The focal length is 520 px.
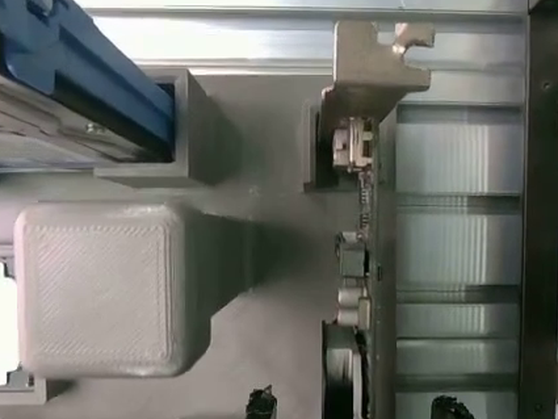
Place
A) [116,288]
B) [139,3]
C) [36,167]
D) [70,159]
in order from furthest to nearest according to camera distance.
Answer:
1. [139,3]
2. [36,167]
3. [70,159]
4. [116,288]

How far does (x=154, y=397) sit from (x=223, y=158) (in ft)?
0.348

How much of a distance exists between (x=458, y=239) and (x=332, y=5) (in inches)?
4.55

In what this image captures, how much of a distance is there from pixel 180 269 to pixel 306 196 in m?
0.141

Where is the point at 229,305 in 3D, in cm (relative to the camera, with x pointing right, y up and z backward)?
(-2.1, -4.1, -22.1)

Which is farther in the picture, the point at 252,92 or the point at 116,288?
the point at 252,92

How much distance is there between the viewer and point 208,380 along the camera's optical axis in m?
0.220

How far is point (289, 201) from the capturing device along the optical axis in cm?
22.1

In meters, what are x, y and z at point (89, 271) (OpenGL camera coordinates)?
(-0.029, -0.010, -0.083)

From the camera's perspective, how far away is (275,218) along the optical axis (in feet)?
0.726

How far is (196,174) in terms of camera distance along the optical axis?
7.74 inches

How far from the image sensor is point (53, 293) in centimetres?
8.4

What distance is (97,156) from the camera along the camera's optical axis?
0.590 feet

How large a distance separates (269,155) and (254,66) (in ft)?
0.134

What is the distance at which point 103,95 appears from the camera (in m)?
0.134

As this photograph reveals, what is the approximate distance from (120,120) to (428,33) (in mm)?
86

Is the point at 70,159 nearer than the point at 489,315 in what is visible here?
Yes

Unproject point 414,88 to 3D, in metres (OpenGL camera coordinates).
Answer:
(0.027, 0.024, -0.103)

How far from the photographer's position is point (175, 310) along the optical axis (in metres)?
0.083

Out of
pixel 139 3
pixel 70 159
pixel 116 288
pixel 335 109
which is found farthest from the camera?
pixel 139 3

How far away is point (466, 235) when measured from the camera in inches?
8.70

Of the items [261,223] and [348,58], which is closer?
[348,58]

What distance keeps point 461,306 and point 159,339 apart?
17.1 cm
